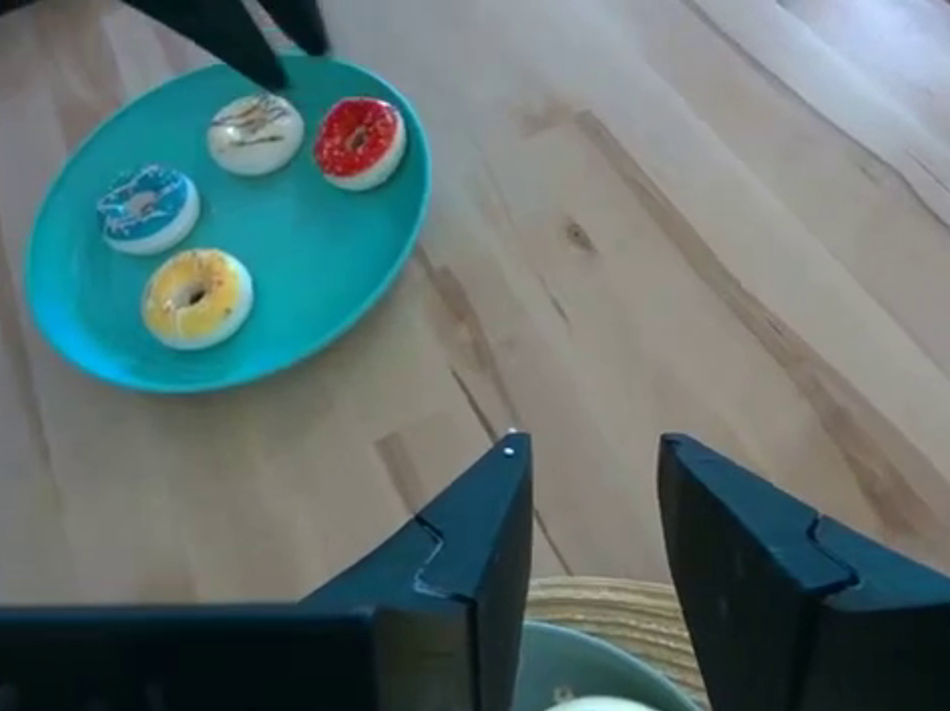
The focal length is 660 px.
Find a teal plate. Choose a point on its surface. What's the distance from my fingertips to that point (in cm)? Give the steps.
Where the fingertips would meet: at (607, 470), depth ≈ 10.9 cm
Teal plate: at (318, 240), depth ≈ 32.4 cm
Forward = object depth − fingertip depth = 32.4 − 10.9 = 21.5 cm
Right of the fingertips ≈ -12.3 cm
Down from the fingertips ≈ -7.8 cm
Total distance = √(forward² + right² + down²) = √(21.5² + (-12.3)² + (-7.8)²) = 26.0 cm
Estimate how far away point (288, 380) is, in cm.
29.6
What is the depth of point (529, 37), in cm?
38.1
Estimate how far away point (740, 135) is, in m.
0.336
